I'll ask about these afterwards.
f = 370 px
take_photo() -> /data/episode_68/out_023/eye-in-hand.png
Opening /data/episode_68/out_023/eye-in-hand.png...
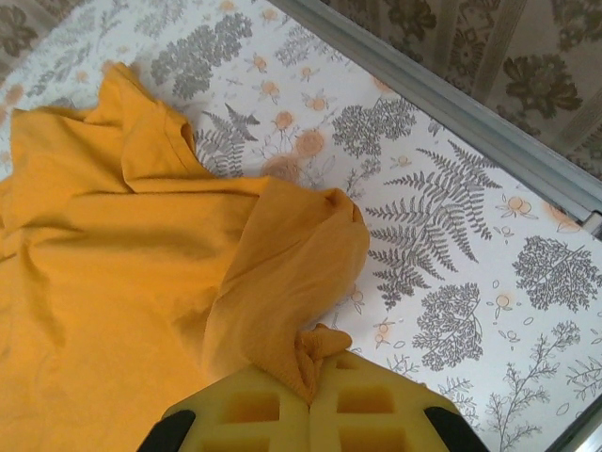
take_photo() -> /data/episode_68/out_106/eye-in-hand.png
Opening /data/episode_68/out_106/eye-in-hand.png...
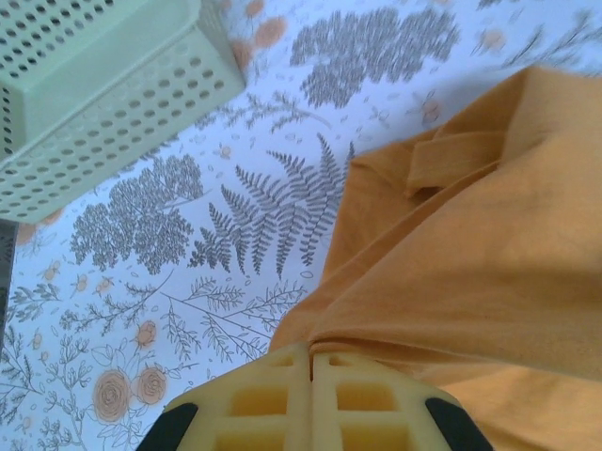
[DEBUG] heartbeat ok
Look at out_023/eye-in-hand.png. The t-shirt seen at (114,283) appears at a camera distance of 13.8 inches.
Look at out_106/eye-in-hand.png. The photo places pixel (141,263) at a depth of 12.3 inches.
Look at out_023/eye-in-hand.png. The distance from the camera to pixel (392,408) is 2.6 inches.
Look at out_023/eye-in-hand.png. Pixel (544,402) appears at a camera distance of 10.4 inches.
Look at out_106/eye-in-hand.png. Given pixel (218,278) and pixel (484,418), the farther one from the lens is pixel (218,278).
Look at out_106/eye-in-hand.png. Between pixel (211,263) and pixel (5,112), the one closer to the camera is pixel (211,263).
